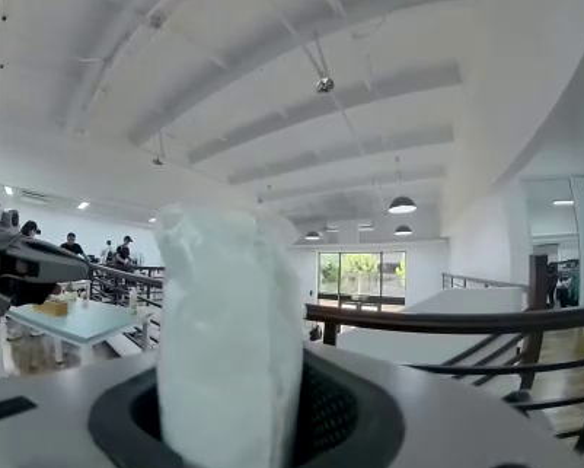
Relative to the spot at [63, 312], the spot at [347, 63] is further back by 148 cm.
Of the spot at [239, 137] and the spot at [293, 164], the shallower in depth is the spot at [239, 137].
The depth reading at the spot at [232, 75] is 230 cm.
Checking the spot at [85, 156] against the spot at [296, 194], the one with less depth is the spot at [85, 156].
